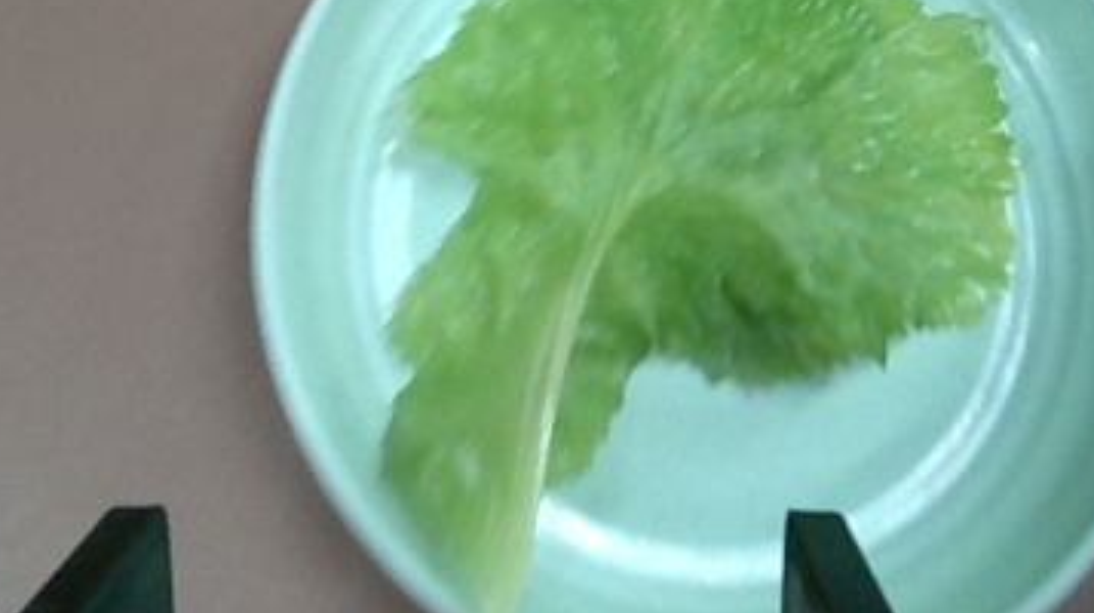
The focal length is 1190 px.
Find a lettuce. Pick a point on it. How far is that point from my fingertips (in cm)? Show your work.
Where the fingertips would meet: at (474, 591), depth ≈ 16.4 cm
Lettuce: at (740, 157), depth ≈ 24.5 cm
Ahead = object depth − fingertip depth = 24.5 − 16.4 = 8.1 cm
Right of the fingertips ≈ 5.0 cm
Down from the fingertips ≈ -5.9 cm
Total distance = √(ahead² + right² + down²) = √(8.1² + 5.0² + (-5.9)²) = 11.2 cm
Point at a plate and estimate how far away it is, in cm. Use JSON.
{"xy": [985, 458], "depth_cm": 25.3}
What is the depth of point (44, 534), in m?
0.24
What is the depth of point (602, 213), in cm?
24.6
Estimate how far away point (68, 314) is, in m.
0.25
